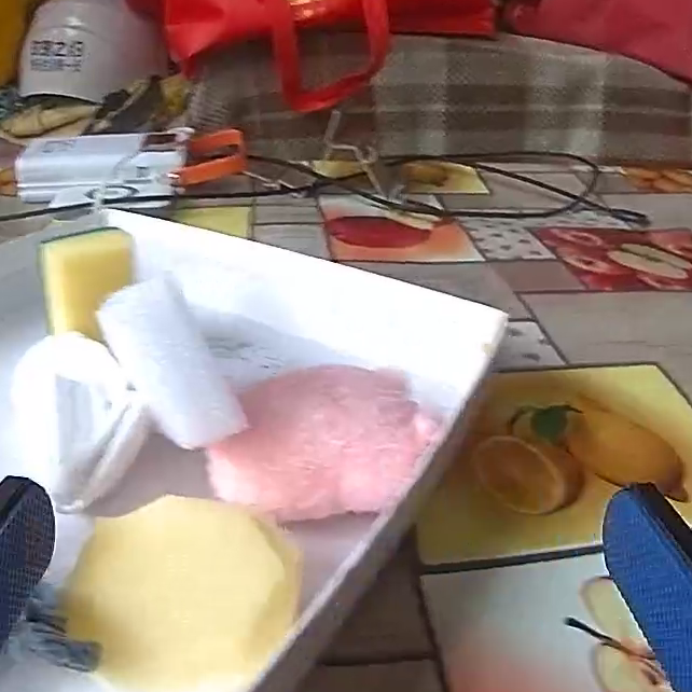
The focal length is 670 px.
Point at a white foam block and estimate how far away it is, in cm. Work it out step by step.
Position in the image: (170, 374)
Edge pixels: (128, 285), (210, 445)
Span in pixels = √((210 − 128)² + (445 − 285)²) = 180 px
True span ≈ 5.4 cm
Distance from the camera = focal length × true span / span in pixels = 670 × 5.4 / 180 = 20.1 cm
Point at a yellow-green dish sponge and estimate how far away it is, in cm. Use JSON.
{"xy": [84, 272], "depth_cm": 27.6}
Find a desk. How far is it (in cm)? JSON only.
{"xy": [639, 336], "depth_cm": 35.7}
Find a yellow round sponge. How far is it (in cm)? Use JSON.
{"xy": [181, 600], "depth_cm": 15.3}
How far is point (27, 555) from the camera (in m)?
0.10
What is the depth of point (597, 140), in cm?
75.3
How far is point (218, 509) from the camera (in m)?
0.18
